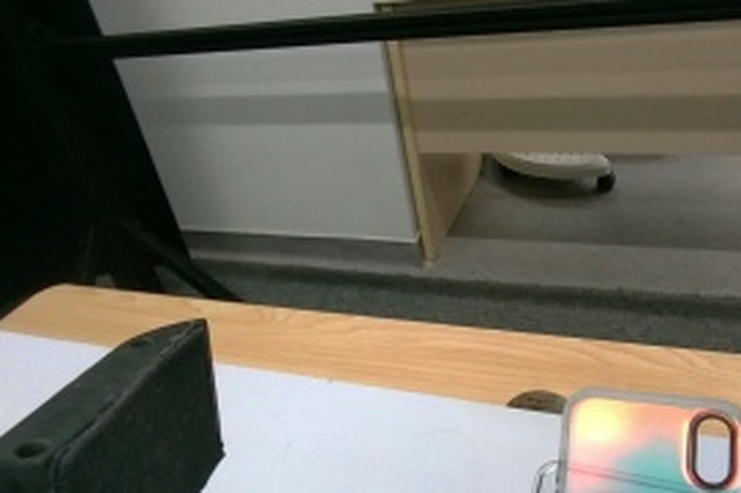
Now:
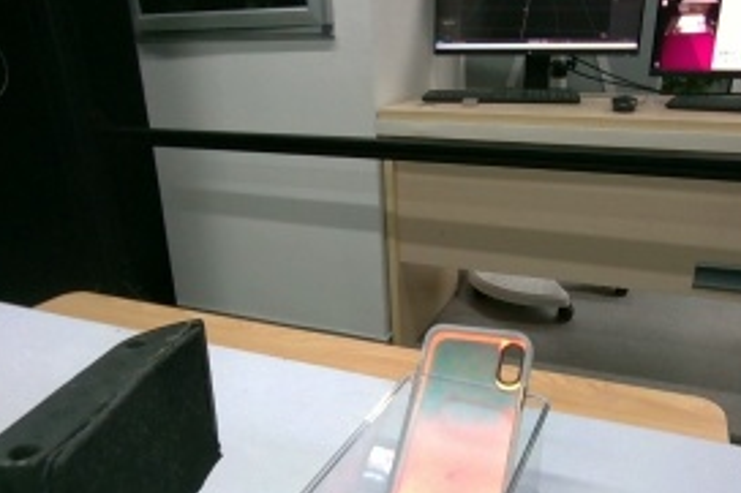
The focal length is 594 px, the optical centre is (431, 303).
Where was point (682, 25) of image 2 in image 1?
out of view
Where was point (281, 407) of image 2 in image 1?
[342, 468]
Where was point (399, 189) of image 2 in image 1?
[408, 67]
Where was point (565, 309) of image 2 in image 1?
[605, 177]
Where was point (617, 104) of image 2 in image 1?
out of view
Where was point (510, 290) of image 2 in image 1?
[543, 163]
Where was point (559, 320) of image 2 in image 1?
[599, 190]
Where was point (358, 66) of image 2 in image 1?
out of view
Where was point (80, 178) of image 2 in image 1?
[39, 110]
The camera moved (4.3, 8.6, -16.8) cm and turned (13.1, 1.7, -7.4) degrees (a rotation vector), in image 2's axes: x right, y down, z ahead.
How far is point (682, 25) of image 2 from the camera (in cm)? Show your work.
Match in image 1: out of view, so can't triangulate
Estimated depth: about 156.8 cm
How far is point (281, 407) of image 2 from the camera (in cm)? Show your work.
Match in image 1: (342, 468)
Lens distortion: small
Without the rotation = (342, 468) rotated by (-13.1, -1.7, 7.4) degrees = (282, 612)
Shift in y = 612 - 407 = 205 px
Pixels from centre = 612 - 303 = 309 px
Depth = (focal length * move down - pixels from centre * move ahead) / shift = (594 * 8.6 - 309 * (-16.8)) / 205 = (5108.4 - (-5191.2)) / 205 = 10299.6 / 205 = 50.2 cm
